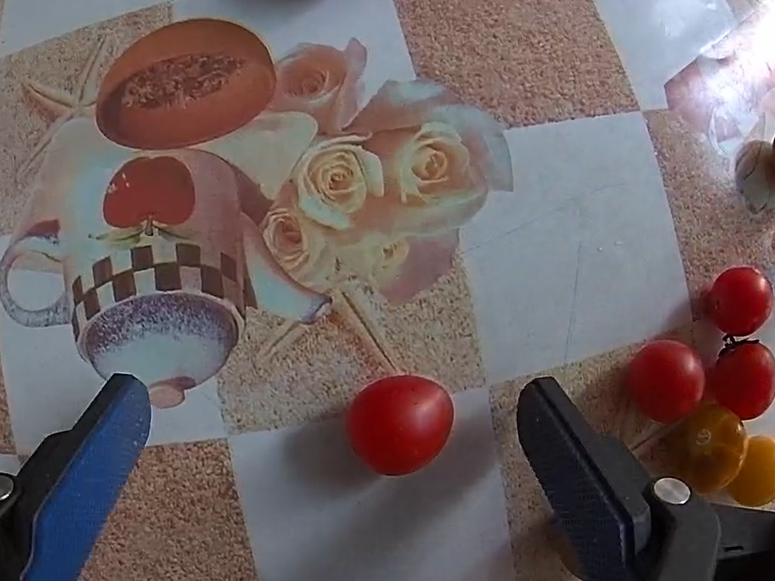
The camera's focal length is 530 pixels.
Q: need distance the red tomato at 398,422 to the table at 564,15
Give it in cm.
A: 12.6 cm
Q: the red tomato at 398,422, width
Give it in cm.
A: 2.3 cm
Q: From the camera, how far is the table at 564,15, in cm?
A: 13.9 cm
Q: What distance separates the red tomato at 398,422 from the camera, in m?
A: 0.104 m
